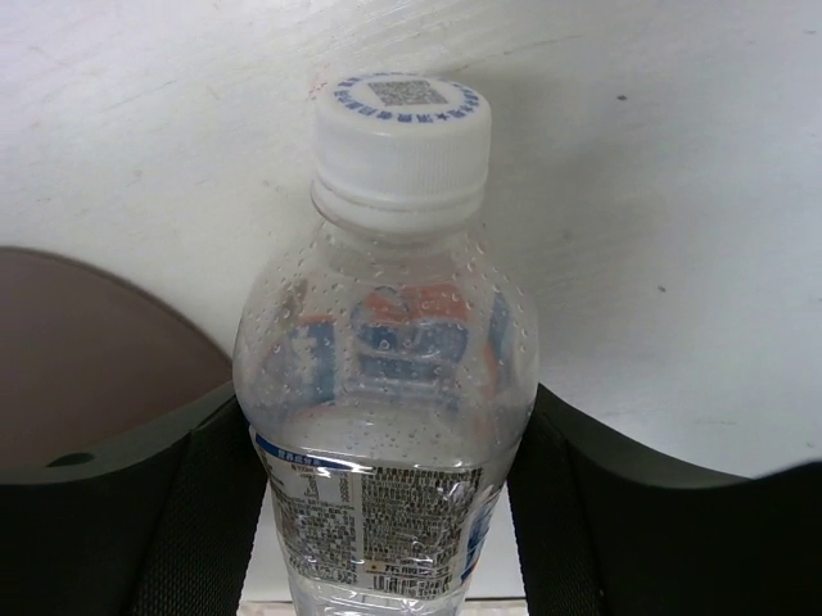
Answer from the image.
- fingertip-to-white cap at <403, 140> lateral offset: 5 millimetres right
